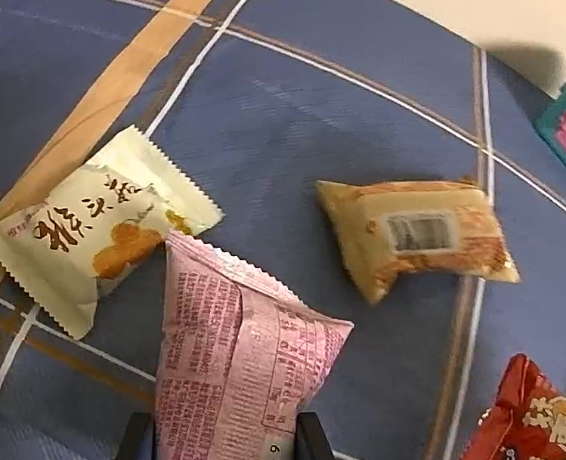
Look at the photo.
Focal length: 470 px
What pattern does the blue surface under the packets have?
It has a pattern of crossing white and brown lines.
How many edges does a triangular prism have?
Nine edges
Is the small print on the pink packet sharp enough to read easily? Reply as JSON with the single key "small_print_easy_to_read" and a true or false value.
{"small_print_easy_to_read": false}
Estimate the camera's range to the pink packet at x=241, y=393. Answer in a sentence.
Its depth is about 10.4 centimetres.
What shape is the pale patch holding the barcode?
Roughly rectangular
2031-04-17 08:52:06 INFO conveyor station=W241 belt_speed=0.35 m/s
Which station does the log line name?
The log line names station W241.
